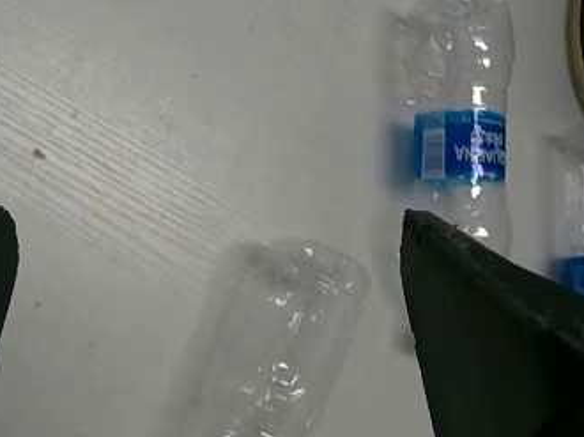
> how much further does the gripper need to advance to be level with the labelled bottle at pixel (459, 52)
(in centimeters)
26.1 cm.
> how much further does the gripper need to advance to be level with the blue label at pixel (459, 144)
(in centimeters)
19.0 cm.
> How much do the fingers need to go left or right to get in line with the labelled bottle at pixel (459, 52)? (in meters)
Right by 0.156 m.
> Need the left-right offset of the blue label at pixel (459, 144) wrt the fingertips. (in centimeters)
Right by 14.4 cm.
